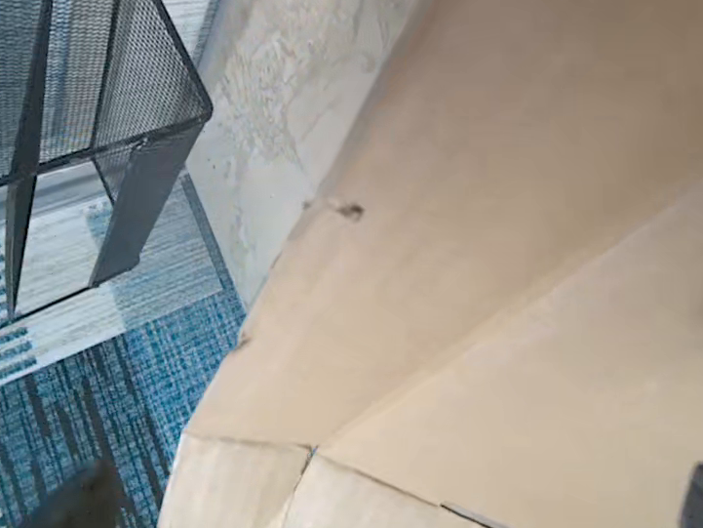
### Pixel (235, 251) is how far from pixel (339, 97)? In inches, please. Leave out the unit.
11.7

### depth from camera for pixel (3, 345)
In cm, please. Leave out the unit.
69.8

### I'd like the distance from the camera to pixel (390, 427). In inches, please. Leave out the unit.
8.6

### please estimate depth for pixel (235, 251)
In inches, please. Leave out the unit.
26.3

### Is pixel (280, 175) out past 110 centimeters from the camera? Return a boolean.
false

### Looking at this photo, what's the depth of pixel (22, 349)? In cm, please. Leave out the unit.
70.3

